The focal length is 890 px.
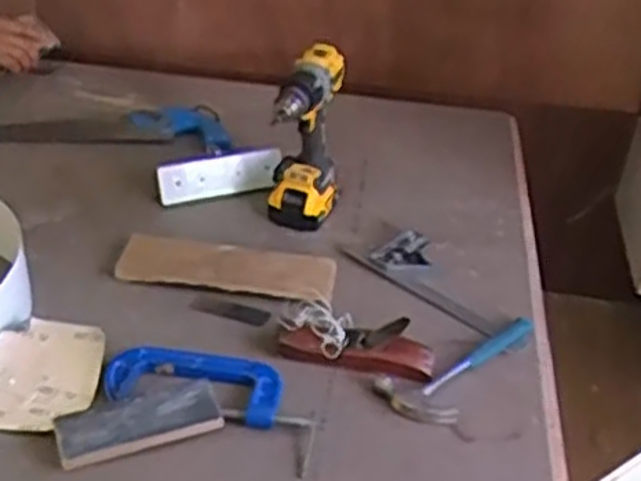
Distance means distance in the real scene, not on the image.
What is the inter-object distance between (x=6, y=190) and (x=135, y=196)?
0.628 ft

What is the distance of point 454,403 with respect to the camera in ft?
3.37

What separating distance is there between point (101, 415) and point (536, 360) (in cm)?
51.8

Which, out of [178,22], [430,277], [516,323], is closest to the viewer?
[516,323]

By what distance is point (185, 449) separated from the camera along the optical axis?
36.34 inches

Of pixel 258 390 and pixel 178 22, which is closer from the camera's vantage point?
pixel 258 390

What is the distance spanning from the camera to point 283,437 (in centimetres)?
97.5

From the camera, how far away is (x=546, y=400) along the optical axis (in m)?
1.04

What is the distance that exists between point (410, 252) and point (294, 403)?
0.34 m

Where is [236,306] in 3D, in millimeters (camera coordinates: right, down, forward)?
(-110, 87, 1166)

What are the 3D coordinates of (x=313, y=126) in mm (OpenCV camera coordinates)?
(-10, -162, 1272)

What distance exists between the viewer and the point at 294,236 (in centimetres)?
132.5

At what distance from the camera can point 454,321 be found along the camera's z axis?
1.13 m

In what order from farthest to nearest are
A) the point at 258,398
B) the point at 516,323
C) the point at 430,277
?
the point at 430,277 > the point at 516,323 > the point at 258,398

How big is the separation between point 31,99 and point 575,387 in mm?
1236

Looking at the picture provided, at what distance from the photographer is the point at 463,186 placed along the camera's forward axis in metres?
1.39

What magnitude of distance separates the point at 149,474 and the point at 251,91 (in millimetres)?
826

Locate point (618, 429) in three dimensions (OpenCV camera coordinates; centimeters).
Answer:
(56.7, 36.0, 169.9)

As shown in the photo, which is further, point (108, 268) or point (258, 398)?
point (108, 268)

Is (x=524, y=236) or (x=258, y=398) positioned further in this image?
(x=524, y=236)

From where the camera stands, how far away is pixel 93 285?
119.4cm

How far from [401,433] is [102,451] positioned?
331 mm

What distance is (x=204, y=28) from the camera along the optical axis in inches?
77.46
